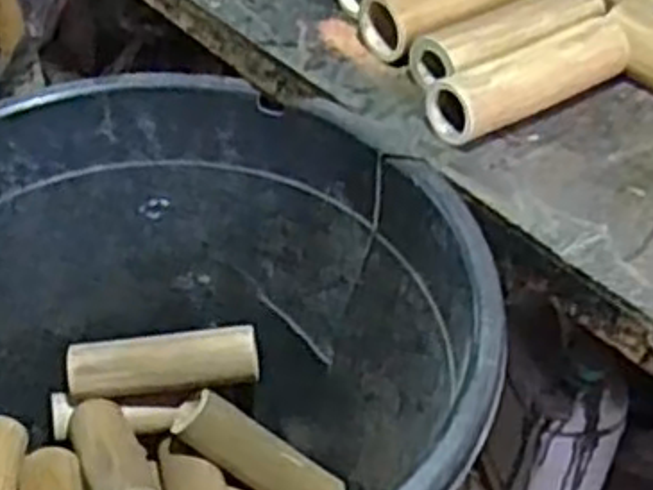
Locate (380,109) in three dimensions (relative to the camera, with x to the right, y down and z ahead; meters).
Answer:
(0.044, -0.110, 0.845)

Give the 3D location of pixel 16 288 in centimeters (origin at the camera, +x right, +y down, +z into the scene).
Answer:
(-28.1, 4.0, 92.9)

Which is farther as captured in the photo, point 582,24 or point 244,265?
point 244,265

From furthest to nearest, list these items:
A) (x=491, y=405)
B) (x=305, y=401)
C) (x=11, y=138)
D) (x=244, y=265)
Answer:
(x=305, y=401)
(x=244, y=265)
(x=11, y=138)
(x=491, y=405)

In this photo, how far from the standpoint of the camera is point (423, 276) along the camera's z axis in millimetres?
793

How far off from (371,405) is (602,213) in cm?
29.8

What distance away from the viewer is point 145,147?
0.897 meters

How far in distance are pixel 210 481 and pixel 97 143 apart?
34.9 cm

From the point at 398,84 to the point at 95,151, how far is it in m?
0.266

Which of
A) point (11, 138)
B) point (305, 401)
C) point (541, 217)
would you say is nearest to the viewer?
point (541, 217)

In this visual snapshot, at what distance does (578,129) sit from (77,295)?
1.586 ft

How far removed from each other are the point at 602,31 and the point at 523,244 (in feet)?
0.735

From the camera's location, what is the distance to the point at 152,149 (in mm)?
899

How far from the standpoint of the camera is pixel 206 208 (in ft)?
3.077

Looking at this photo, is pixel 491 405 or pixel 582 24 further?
pixel 582 24

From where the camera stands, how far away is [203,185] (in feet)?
3.024

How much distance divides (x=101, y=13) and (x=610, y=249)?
95.6 cm

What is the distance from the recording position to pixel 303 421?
3.609 feet

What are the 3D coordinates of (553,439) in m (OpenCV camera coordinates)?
(0.225, 0.193, 1.055)

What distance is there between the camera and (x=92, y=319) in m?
1.021

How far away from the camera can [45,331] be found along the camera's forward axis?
3.231 feet

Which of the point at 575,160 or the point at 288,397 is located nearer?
the point at 575,160

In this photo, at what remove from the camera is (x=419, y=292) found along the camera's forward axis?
31.78 inches
